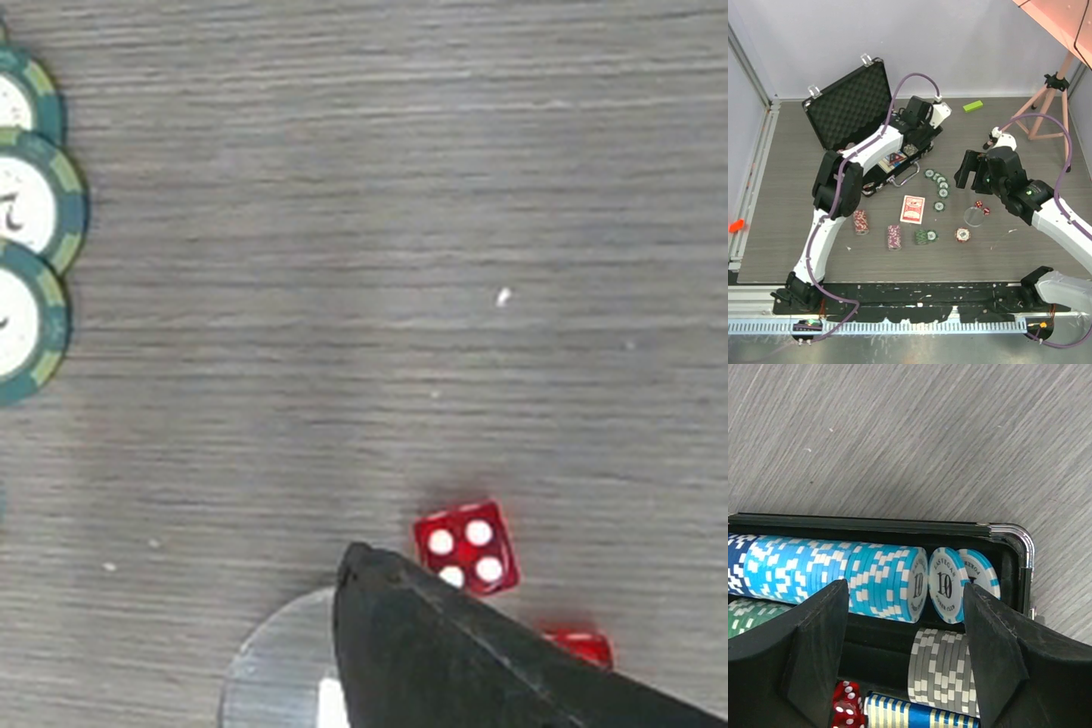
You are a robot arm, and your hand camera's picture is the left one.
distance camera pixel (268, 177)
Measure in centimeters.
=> 30.4 cm
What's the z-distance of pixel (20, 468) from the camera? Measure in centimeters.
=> 30.5 cm
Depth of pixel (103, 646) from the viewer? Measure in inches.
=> 11.9 in
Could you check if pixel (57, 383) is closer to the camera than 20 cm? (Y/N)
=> N
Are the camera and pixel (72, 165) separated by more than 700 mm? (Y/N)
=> N
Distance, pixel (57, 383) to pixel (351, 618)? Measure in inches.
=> 6.8 in
